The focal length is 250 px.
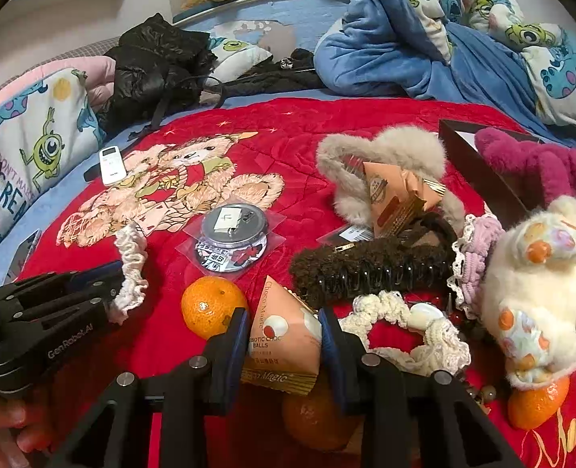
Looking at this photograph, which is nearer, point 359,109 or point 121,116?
point 359,109

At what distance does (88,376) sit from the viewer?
4.12 inches

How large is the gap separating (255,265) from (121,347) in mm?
113

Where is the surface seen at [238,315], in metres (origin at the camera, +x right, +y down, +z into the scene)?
(-0.023, 0.037, 0.108)

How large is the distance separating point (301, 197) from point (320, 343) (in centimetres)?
15.1

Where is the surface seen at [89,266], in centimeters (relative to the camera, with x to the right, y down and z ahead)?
(-19.6, 2.8, 18.4)

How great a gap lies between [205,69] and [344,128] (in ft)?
2.690

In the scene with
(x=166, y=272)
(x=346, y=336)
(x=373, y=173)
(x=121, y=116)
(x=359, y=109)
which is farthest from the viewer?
(x=121, y=116)

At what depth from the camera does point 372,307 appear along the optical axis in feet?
0.386

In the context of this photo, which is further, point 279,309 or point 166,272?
point 166,272

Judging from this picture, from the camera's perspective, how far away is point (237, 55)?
846mm

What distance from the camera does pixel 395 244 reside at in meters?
0.125

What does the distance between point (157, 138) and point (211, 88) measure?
1.508ft

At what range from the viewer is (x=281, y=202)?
22.4 cm

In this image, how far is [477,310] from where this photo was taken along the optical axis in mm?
90

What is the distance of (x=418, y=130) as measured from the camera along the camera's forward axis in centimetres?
15.6

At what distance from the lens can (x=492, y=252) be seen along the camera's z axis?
0.088 meters
